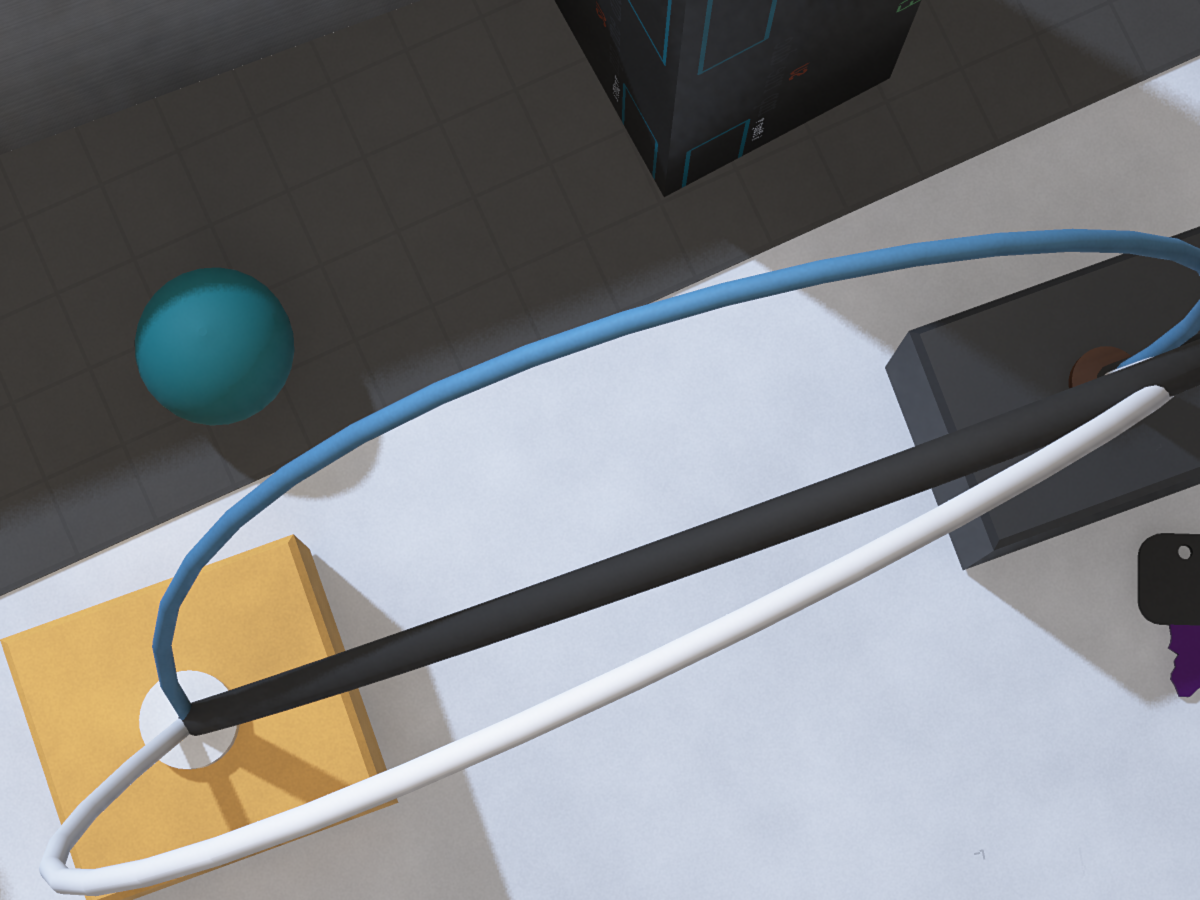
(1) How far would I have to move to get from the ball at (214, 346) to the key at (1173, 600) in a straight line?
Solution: 10.6 inches.
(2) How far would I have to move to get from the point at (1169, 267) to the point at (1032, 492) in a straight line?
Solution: 2.7 inches.
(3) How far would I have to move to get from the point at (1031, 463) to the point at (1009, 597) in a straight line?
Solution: 9.9 inches.
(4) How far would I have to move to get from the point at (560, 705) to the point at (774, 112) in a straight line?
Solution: 11.8 inches.
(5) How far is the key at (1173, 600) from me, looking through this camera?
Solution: 27.7 inches.
